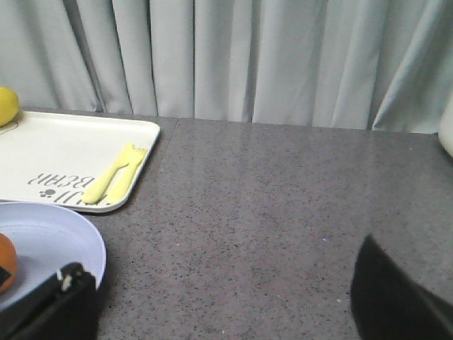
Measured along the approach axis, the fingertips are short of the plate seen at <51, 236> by 28.8 cm.
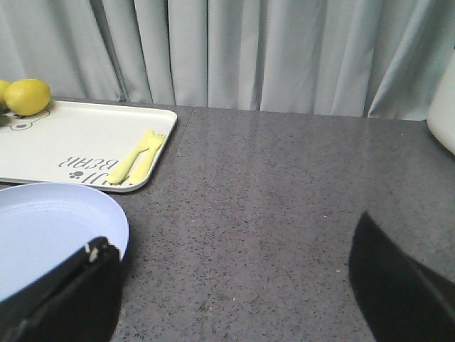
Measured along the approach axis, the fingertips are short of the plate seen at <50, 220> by 27.9 cm.
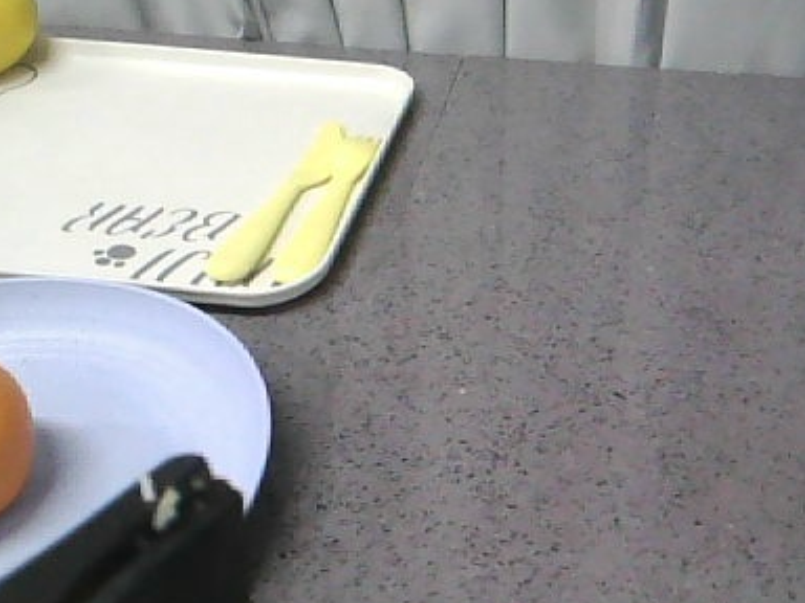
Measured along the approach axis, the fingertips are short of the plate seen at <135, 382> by 28.3 cm.
